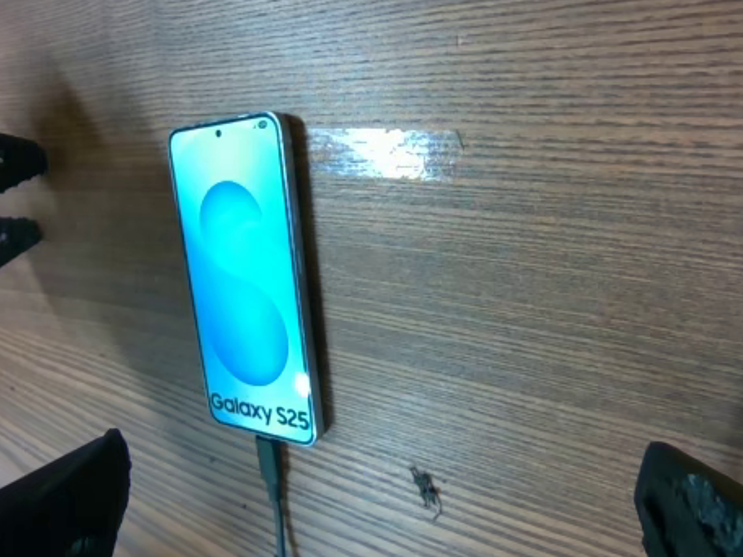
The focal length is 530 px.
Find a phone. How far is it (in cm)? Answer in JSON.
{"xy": [232, 152], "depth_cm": 22.3}
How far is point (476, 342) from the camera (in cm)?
19.5
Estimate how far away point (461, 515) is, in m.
0.213
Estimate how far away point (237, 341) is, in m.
0.241
